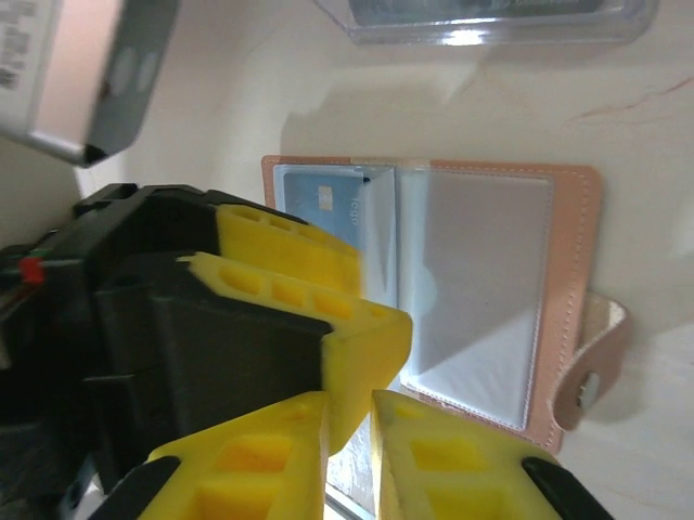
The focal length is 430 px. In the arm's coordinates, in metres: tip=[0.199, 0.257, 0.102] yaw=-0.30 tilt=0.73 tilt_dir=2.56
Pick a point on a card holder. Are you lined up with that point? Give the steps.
Card holder: at (516, 349)
Where the gripper would land if lowered straight down: (360, 405)
Error right in the picture ≈ 0.007 m
Error up in the picture ≈ -0.018 m, ignoring height (the point only appears above the landing spot because of the viewpoint)
Picture right, in the arm's axes = (cos(yaw), sin(yaw)) = (cos(-0.30), sin(-0.30)) = (0.955, -0.296)
Picture up, in the arm's axes = (-sin(yaw), cos(yaw)) = (0.296, 0.955)
Move = error right * picture right + error up * picture up = 0.007 * (0.955, -0.296) + (-0.018) * (0.296, 0.955) = (0.001, -0.019) m
Target = tip + move = (0.199, 0.257) + (0.001, -0.019) = (0.200, 0.238) m
Length of the move = sqrt(0.001^2 + (-0.019)^2) = 0.019 m
Lined up (within 0.02 m)? 0.019 < 0.02, so yes
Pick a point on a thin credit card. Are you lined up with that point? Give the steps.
Thin credit card: at (326, 200)
Where the gripper would land if lowered straight down: (360, 405)
Error right in the picture ≈ -0.078 m
Error up in the picture ≈ 0.031 m
Picture right, in the arm's axes = (cos(yaw), sin(yaw)) = (cos(-0.30), sin(-0.30)) = (0.955, -0.296)
Picture up, in the arm's axes = (-sin(yaw), cos(yaw)) = (0.296, 0.955)
Move = error right * picture right + error up * picture up = -0.078 * (0.955, -0.296) + 0.031 * (0.296, 0.955) = (-0.065, 0.053) m
Target = tip + move = (0.199, 0.257) + (-0.065, 0.053) = (0.134, 0.310) m
Length of the move = sqrt((-0.065)^2 + 0.053^2) = 0.084 m
Lined up (within 0.02 m)? 0.084 >= 0.02, so no
